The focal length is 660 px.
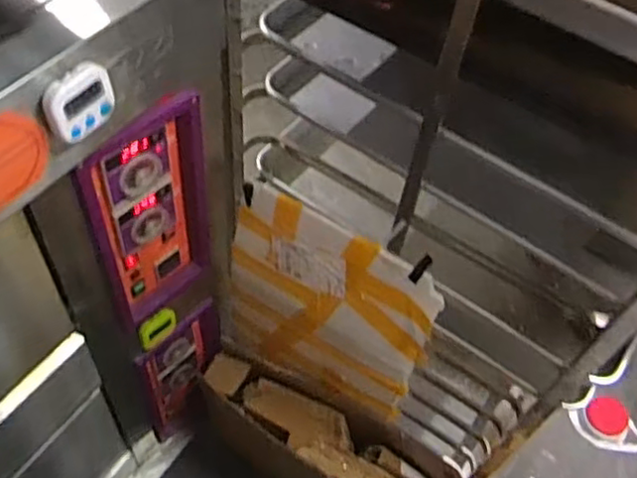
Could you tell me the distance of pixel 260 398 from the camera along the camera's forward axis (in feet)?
4.557

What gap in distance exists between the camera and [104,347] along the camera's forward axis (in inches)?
40.37

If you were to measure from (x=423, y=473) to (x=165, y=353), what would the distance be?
56.0 cm

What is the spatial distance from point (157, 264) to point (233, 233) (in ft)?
0.456

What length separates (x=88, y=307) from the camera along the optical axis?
3.102ft

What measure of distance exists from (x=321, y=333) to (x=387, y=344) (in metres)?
0.148

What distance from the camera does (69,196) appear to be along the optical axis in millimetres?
782

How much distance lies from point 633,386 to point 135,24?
6.602ft

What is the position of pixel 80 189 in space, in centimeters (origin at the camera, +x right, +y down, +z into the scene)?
(-27.4, -5.7, 76.4)

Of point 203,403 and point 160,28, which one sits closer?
point 160,28

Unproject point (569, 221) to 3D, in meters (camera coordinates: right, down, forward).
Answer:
(0.321, -0.022, 0.847)

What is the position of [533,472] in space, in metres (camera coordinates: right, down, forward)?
(0.607, 0.660, 1.868)

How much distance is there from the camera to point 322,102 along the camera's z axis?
90.8 cm

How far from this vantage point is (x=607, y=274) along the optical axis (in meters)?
0.840

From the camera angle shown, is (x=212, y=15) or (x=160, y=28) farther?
(x=212, y=15)

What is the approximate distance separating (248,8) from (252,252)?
1.268 ft

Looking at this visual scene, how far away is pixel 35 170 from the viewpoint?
0.627 metres

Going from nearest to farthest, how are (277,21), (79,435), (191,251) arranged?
1. (277,21)
2. (191,251)
3. (79,435)

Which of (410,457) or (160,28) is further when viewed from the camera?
(410,457)

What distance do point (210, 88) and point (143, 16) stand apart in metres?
0.210

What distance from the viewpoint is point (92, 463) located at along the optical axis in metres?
1.714

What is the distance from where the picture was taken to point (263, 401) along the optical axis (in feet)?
4.570

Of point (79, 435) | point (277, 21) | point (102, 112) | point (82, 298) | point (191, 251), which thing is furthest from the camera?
point (79, 435)
